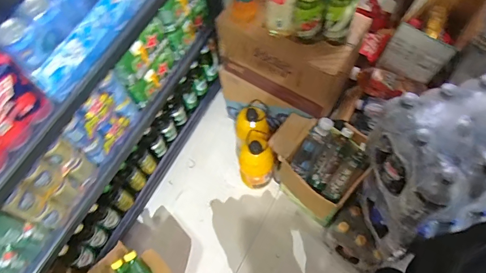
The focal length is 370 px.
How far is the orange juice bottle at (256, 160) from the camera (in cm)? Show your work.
Edges: (255, 138), (255, 188)
True size ~ 18.0 cm
Apparent size = 188 - 138 = 50 px
Distance from the camera = focal length * true size / apparent size = 370 * 18.0 / 50 = 133.2 cm
